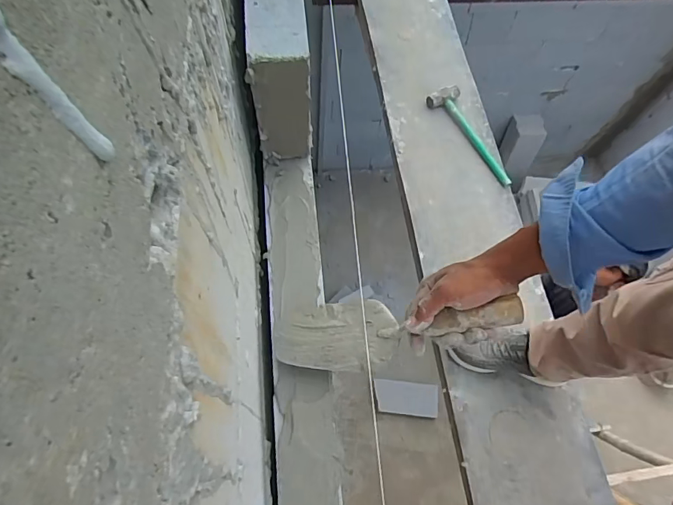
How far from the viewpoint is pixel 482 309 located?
488 millimetres

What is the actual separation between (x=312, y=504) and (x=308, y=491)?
1.4 centimetres

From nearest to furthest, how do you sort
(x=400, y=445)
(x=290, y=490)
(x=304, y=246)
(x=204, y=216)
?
(x=204, y=216)
(x=290, y=490)
(x=304, y=246)
(x=400, y=445)

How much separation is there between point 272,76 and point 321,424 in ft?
1.413

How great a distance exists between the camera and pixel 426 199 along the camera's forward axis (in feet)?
3.854

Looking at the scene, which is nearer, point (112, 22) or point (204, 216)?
point (112, 22)

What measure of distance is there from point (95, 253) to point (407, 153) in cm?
117.2

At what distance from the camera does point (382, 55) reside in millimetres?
1360

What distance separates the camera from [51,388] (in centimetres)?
12.6

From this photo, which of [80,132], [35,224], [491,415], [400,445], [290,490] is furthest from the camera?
[400,445]

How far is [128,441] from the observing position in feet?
0.539

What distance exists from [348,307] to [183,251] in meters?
0.337

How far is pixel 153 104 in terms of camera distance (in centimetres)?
23.1

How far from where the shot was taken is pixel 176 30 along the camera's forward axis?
28.2 cm

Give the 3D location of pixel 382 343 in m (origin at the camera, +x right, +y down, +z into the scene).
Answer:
(0.057, 0.113, 0.546)

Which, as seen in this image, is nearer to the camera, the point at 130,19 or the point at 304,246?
the point at 130,19

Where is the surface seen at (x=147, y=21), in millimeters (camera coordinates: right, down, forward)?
(-101, -123, 234)

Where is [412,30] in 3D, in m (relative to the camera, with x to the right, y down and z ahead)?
(0.245, -0.722, 1.419)

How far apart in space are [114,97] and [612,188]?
0.415 meters

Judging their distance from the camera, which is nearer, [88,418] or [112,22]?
[88,418]

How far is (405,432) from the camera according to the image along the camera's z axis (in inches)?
106.12

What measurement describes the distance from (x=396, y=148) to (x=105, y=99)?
44.93 inches

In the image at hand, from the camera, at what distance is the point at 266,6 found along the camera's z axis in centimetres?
54.4
